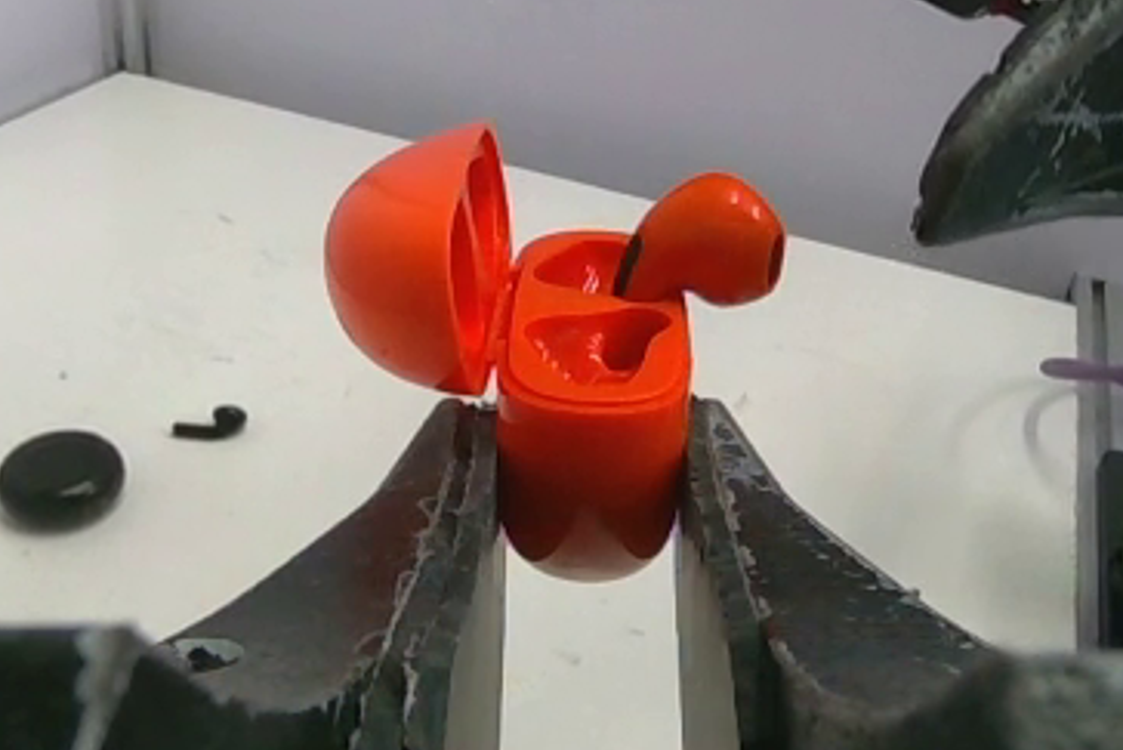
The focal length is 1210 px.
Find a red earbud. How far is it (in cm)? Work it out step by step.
Position in the image: (708, 242)
Edge pixels: (632, 235), (786, 241)
Size in the image = √((786 - 632)² + (241 - 235)²) = 154 px
Real size ≈ 1.8 cm
Distance from the camera = focal length × real size / size in the image = 1210 × 1.8 / 154 = 14.1 cm
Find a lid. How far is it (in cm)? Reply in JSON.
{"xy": [421, 239], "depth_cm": 12.2}
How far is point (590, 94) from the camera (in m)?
0.84
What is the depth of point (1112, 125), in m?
0.14
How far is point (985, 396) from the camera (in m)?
0.65
